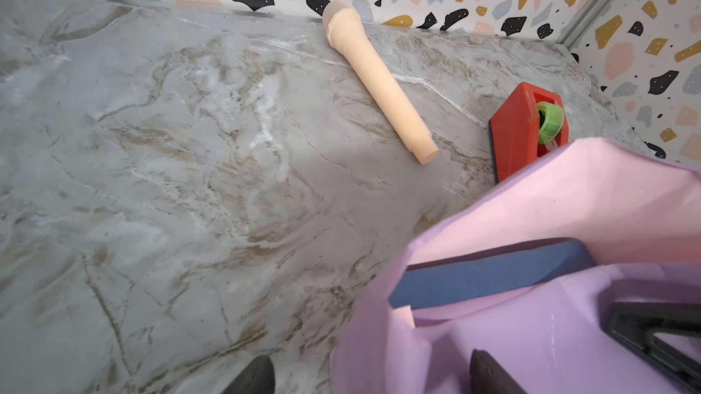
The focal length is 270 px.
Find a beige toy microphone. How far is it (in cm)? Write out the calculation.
Pixel: (342, 21)
Endpoints: (328, 3), (426, 163)
Size in the image = √((426 - 328)² + (163 - 3)²) = 188 px
Real size ≈ 23.1 cm
Distance from the camera = focal length · real size / size in the image = 270 · 23.1 / 188 = 33.2 cm
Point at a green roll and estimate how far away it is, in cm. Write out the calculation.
Pixel: (551, 111)
Endpoints: (549, 103), (552, 139)
Size in the image = √((552 - 549)² + (139 - 103)²) = 36 px
Real size ≈ 3.8 cm
Distance from the camera = focal length · real size / size in the image = 270 · 3.8 / 36 = 28.5 cm
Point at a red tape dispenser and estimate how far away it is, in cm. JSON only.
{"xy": [527, 125], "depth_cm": 30.7}
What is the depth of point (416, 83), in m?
0.389
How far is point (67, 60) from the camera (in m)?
0.259
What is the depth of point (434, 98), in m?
0.385
